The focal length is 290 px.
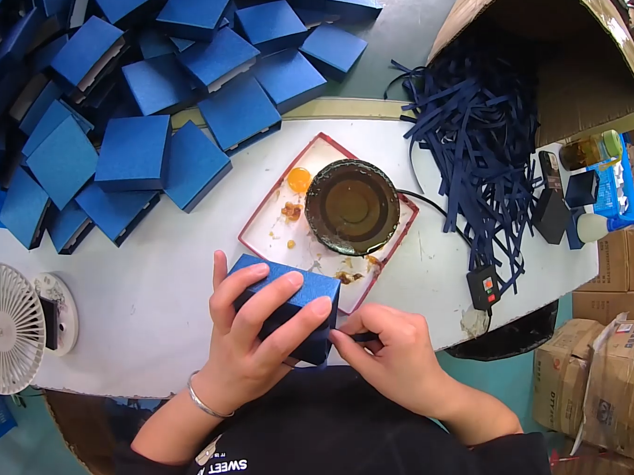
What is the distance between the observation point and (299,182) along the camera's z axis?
402 millimetres

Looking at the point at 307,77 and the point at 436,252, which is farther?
the point at 436,252

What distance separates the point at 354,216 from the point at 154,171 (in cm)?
24.6

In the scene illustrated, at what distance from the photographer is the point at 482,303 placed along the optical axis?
1.432ft

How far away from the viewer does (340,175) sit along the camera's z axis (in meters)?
0.339

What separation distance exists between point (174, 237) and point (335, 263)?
0.231 meters

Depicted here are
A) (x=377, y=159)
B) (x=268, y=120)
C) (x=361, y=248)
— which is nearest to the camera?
(x=361, y=248)

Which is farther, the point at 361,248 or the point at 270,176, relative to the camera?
the point at 270,176

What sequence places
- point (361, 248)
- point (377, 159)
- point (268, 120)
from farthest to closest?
point (377, 159) → point (268, 120) → point (361, 248)

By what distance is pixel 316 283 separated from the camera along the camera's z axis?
223 millimetres

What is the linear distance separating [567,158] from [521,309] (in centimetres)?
44.7

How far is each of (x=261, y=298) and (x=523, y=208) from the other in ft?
1.825

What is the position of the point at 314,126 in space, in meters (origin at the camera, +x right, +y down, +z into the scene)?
(-0.005, -0.169, 0.416)

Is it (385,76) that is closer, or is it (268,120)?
(268,120)

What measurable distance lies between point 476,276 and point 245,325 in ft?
1.327

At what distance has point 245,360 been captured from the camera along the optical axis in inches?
8.22

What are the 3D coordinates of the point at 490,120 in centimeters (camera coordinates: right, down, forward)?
(32.5, -22.5, 44.3)

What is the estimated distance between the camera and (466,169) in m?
0.455

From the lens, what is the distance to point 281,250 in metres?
0.395

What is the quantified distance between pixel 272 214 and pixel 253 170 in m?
0.071

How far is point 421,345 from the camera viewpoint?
22.3 centimetres

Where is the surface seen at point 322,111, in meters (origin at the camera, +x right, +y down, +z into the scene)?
(0.006, -0.196, 0.421)

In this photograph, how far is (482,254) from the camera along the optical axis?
1.490 feet
